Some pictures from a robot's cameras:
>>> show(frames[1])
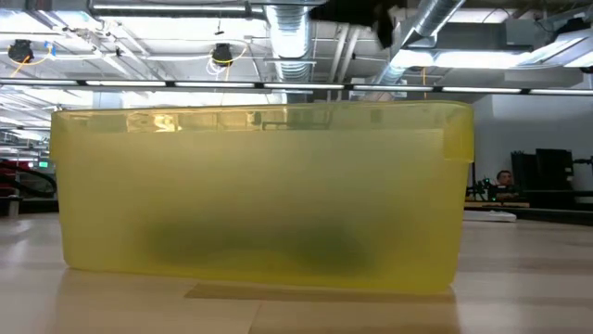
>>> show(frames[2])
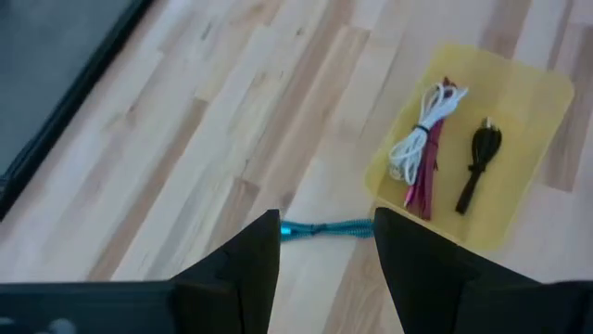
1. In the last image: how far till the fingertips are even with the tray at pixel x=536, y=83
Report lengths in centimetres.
21
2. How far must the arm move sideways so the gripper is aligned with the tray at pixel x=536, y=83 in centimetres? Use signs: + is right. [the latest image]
22
